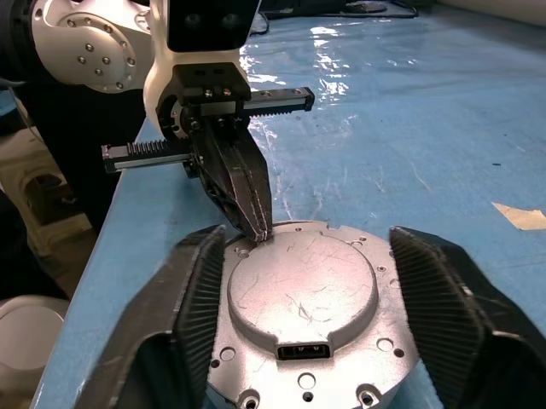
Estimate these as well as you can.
Query: Tell me how far it is between the surface at (x=377, y=44) and the surface at (x=345, y=163). Use m. Answer in JSON.
Result: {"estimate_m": 0.423}
Query: Estimate depth: the surface at (x=345, y=163). Use m. Answer in JSON.
Result: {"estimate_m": 0.281}
Query: Which one is farther, camera-wise: the surface at (x=366, y=313) or the surface at (x=166, y=275)? Answer in JSON.
Result: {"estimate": "surface at (x=366, y=313)"}
Query: I'm wondering how far the surface at (x=166, y=275) is from the surface at (x=246, y=396). Use m. Answer in JSON.
Result: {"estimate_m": 0.053}
Query: Give me the range from the camera to the surface at (x=440, y=141). Use m. Answer in JSON.
Result: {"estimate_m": 0.304}
Query: Along the viewing direction, how far away is the surface at (x=246, y=396) (m)? Answer in JSON.
Result: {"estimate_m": 0.101}
